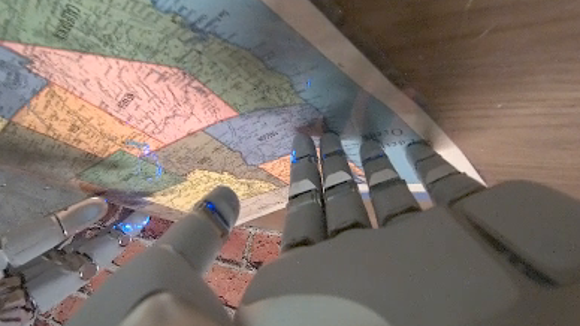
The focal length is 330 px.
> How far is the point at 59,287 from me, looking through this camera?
10.4 in.
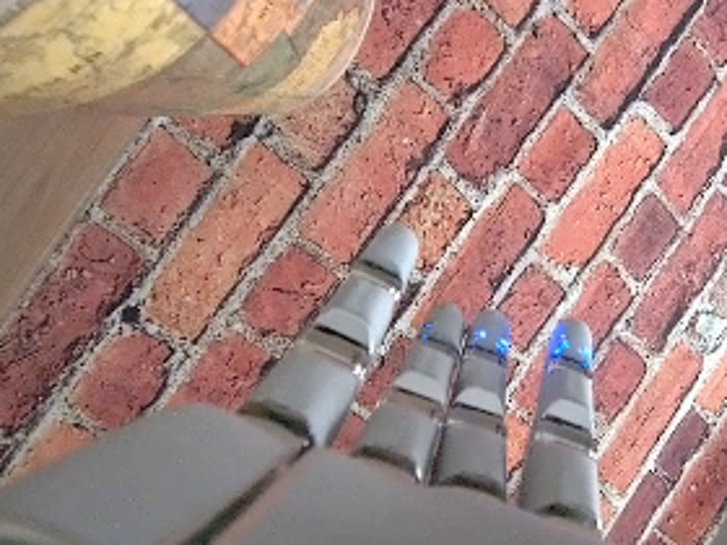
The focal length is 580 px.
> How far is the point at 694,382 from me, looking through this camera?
24.5 in.
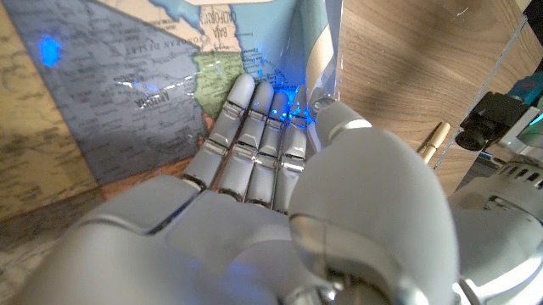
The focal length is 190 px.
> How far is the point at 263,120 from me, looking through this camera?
4.9 in.
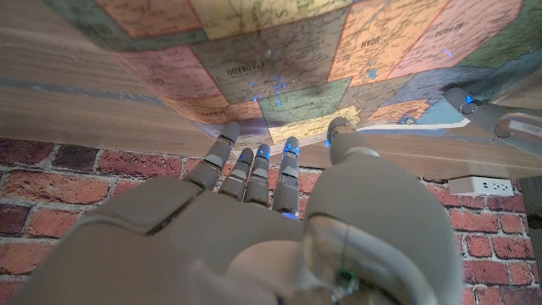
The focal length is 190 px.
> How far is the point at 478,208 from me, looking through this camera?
25.7 in.
